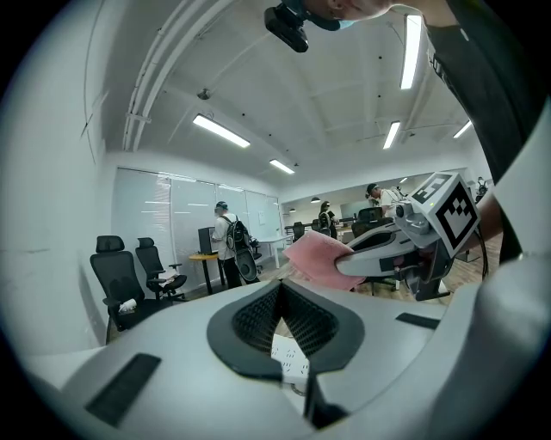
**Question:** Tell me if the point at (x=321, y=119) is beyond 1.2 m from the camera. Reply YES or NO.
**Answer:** YES

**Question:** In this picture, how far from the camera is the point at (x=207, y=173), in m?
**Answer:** 2.936 m

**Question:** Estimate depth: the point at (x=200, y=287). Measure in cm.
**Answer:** 236.1 cm

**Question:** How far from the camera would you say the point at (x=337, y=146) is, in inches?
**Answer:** 159.7 in

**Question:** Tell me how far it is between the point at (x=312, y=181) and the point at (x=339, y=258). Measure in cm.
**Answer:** 516.8 cm

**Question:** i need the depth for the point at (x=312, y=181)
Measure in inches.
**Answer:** 194.7 in

